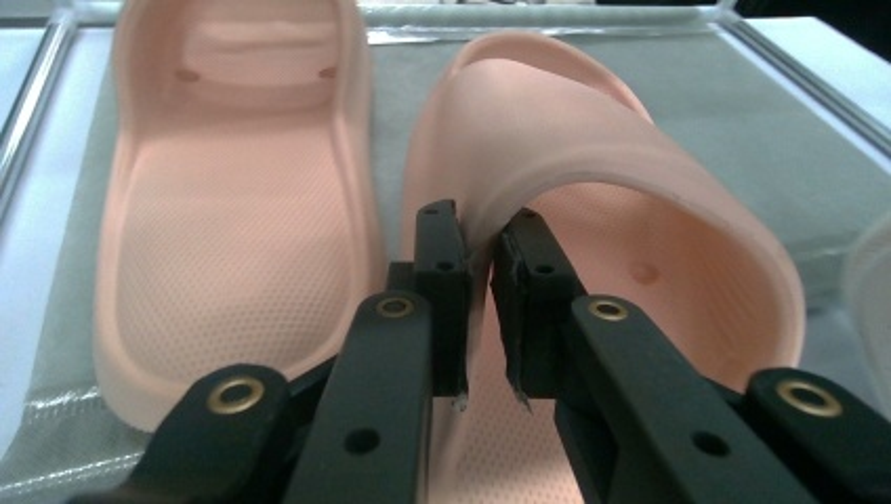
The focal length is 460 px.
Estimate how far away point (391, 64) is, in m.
0.28
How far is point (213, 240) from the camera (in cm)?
14.0
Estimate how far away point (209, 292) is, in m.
0.13
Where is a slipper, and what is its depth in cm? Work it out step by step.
Pixel: (242, 263)
Endpoints: (106, 215), (375, 215)
Size in the image = 375 - 106 = 269 px
Actual size: about 8.5 cm
Distance = focal length * actual size / size in the image = 460 * 8.5 / 269 = 14.5 cm
